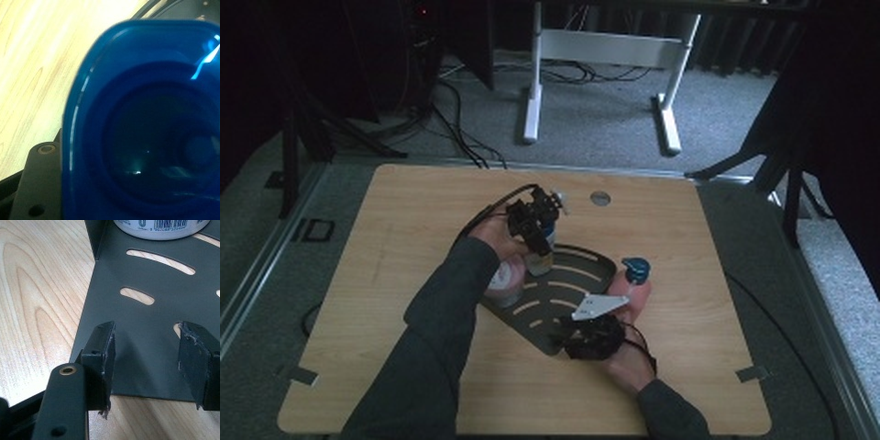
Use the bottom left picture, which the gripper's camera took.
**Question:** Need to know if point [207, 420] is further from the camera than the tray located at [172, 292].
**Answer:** no

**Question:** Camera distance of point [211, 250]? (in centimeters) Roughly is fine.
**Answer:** approx. 15 centimeters

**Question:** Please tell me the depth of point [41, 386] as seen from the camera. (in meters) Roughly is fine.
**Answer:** approx. 0.11 meters

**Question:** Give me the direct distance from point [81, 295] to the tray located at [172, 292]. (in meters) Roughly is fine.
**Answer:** approx. 0.06 meters

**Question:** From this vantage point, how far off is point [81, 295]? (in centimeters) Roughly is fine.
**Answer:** approx. 14 centimeters

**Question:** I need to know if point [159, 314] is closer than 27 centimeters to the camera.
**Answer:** yes

